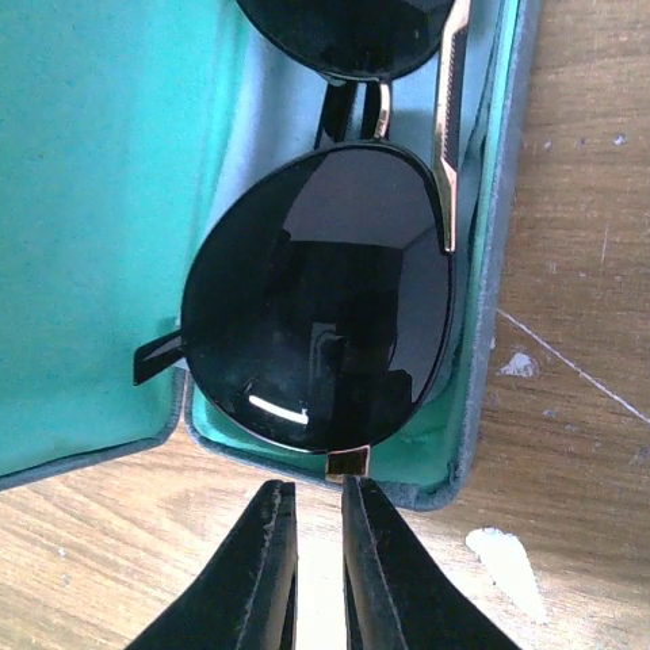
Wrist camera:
What translation of the gripper, in its own frame, lands the fingertips on the case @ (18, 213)?
A) left: 0.050 m / up: 0.050 m / forward: 0.015 m B) right: 0.050 m / down: 0.050 m / forward: 0.015 m C) right: 0.050 m / up: 0.050 m / forward: 0.015 m D) left: 0.050 m / down: 0.050 m / forward: 0.015 m
A
